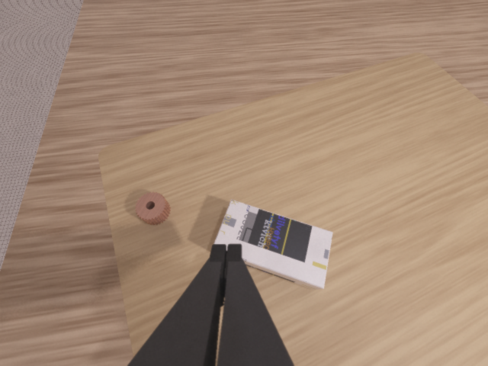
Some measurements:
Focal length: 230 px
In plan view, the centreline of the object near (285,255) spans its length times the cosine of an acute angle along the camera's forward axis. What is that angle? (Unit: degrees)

74 deg.

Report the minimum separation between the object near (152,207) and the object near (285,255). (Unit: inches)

2.3 inches.

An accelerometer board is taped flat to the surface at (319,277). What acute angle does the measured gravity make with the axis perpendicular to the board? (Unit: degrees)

0 deg.

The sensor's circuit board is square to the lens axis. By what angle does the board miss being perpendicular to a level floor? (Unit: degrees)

64 deg.

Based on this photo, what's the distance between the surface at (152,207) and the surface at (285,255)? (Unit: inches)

5.4 inches.

